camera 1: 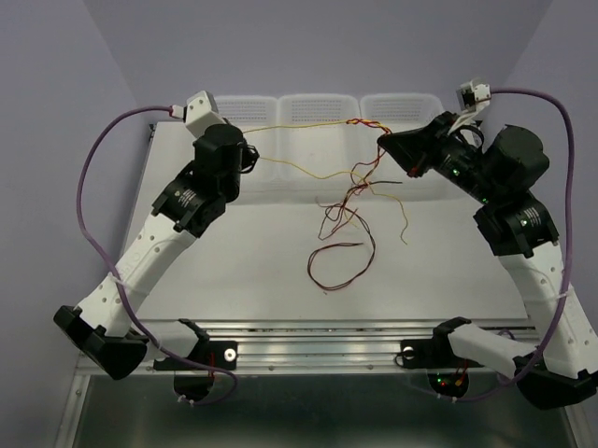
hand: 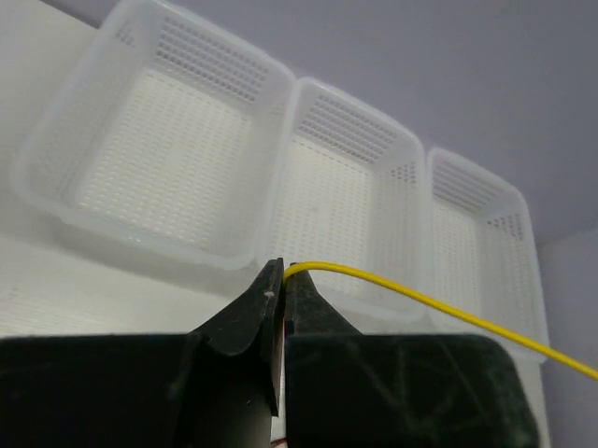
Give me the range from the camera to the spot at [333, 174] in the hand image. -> ~26 in
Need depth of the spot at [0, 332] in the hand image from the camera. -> ~15 in
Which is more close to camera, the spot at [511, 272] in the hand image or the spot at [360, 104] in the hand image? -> the spot at [360, 104] in the hand image
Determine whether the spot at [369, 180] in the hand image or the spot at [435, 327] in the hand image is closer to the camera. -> the spot at [435, 327] in the hand image
